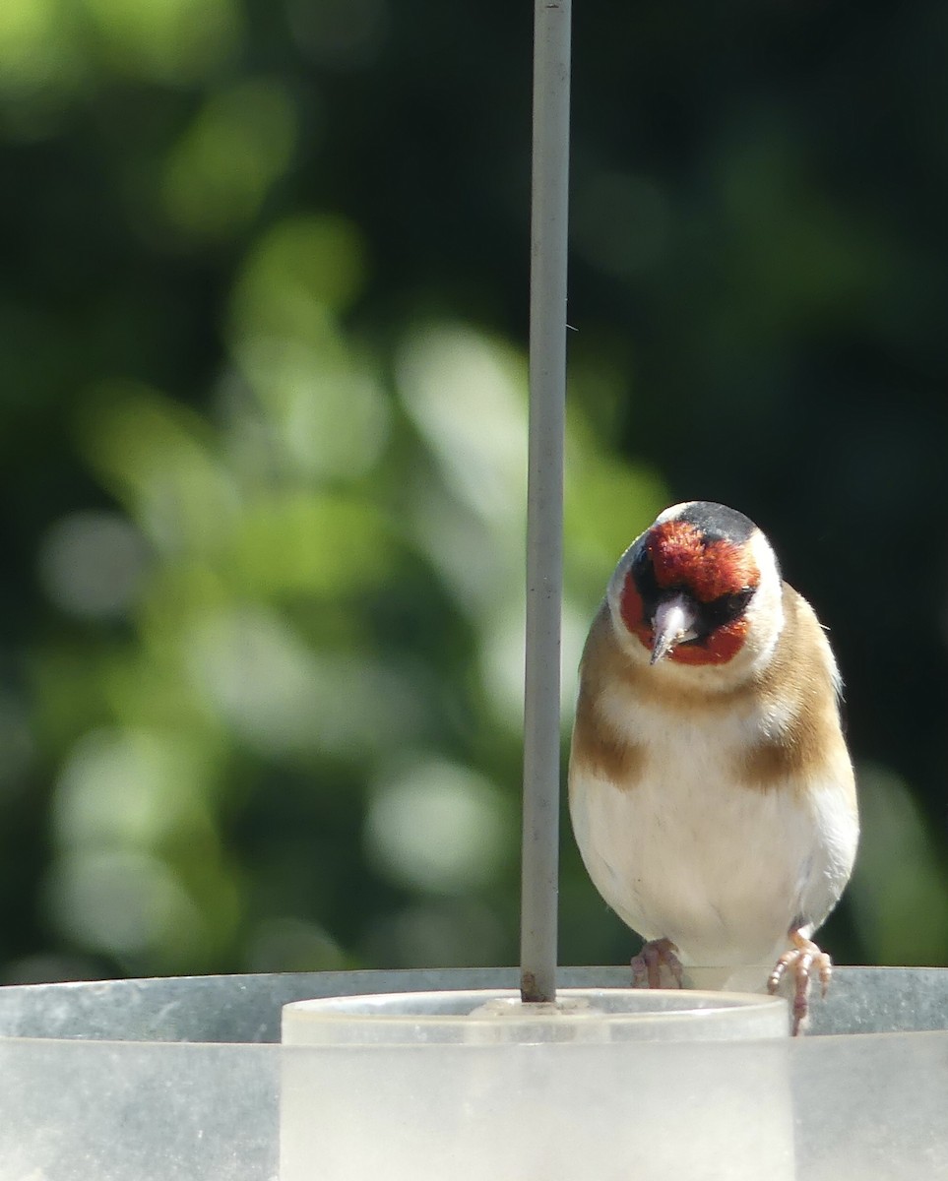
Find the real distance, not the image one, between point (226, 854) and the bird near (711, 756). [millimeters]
Approx. 185 millimeters
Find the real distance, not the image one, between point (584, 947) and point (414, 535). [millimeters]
Approx. 105 millimeters
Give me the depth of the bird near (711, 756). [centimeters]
Approx. 54.1 centimeters
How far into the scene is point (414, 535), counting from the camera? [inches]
Approx. 27.2 inches
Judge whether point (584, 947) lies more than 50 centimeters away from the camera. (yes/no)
Yes
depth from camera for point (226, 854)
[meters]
Approx. 0.692 meters
